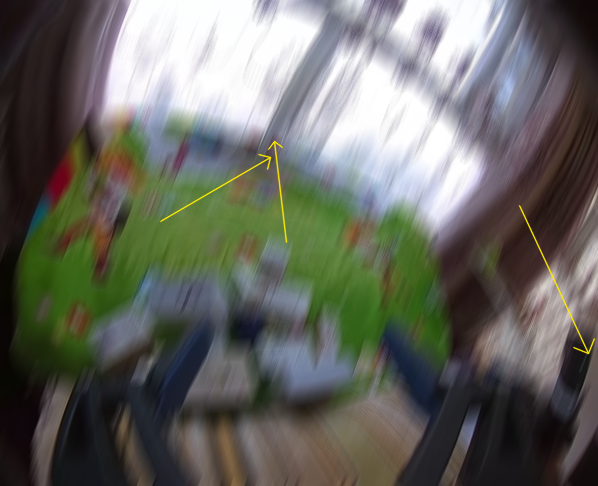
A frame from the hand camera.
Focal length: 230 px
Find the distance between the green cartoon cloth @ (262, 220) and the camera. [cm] about 45.8 centimetres
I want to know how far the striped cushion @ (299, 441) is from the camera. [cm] about 15.9 centimetres
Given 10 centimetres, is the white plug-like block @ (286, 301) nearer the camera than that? nope
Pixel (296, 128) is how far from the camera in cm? about 64.0 centimetres
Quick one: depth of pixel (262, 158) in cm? about 59.7 centimetres
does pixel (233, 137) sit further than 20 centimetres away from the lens yep
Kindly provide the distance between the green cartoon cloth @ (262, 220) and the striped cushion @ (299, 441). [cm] about 39.0 centimetres
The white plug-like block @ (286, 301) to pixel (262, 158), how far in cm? about 44.8 centimetres
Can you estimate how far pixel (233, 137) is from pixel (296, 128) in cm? about 21.0 centimetres
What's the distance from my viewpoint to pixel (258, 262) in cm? about 33.4 centimetres
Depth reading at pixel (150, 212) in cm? about 33.5 centimetres
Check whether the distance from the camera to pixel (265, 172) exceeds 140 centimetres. nope
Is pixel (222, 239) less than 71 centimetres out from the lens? yep
